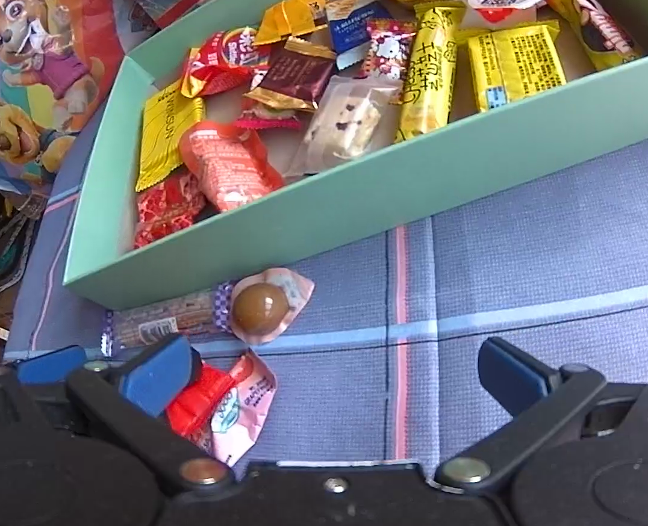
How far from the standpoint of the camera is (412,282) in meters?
0.212

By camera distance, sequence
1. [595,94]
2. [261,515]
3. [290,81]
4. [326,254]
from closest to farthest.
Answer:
[261,515], [595,94], [326,254], [290,81]

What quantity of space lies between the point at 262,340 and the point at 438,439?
10.4 cm

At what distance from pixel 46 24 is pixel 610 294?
1.828 ft

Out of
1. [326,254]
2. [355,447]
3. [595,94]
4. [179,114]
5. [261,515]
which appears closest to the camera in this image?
[261,515]

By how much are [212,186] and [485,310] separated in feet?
0.552

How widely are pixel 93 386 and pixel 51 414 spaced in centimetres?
1.3

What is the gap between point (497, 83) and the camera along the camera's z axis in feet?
0.680

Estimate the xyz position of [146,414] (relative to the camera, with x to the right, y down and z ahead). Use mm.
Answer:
(-31, 27, 72)

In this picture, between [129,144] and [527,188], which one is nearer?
[527,188]

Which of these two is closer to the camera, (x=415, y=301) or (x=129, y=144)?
(x=415, y=301)

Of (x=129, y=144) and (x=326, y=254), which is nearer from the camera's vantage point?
(x=326, y=254)

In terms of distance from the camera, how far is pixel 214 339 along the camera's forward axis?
0.817 feet

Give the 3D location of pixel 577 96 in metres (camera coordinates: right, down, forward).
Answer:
(0.105, -0.067, 0.154)

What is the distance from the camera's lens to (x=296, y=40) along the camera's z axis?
0.297 metres

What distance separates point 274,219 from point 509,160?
0.369 ft

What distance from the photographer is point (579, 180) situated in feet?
0.632

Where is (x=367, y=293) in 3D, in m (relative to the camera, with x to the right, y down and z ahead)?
(0.021, 0.015, 0.220)

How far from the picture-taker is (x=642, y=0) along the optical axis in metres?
0.171

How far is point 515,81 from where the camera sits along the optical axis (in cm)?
20.3

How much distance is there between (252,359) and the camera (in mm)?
215

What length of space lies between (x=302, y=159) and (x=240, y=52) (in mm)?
145

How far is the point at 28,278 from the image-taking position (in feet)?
1.266
